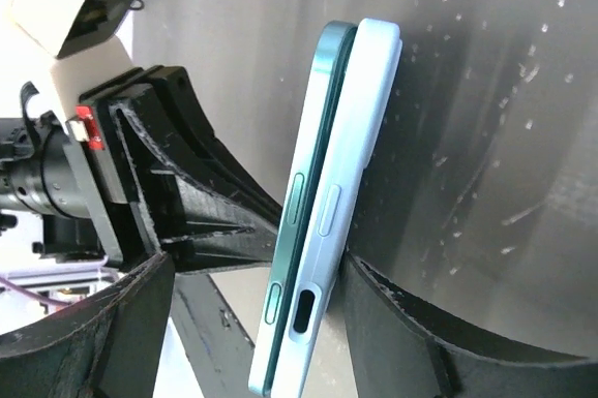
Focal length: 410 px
length (the phone at <334, 43>) (centimeters): 14.0
